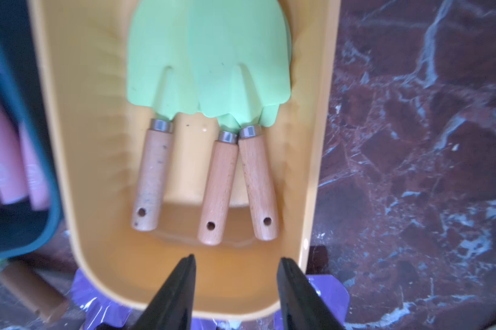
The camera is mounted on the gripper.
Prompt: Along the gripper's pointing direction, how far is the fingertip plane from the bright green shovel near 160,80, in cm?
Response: Estimated 11.3 centimeters.

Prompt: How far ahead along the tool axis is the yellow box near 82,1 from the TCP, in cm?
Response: 9.3 centimeters in the pointing direction.

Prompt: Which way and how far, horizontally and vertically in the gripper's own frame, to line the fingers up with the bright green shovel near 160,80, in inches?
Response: The sideways and vertical offset from the gripper's axis to the bright green shovel near 160,80 is 2.5 inches left and 2.4 inches up.

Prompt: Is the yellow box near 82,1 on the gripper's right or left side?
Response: Left for the yellow box near 82,1.

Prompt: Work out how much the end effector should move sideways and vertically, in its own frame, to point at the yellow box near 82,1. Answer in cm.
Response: In the end effector's frame, pointing the fingers straight at the yellow box near 82,1 calls for a shift of 10.0 centimeters left and 10.9 centimeters up.

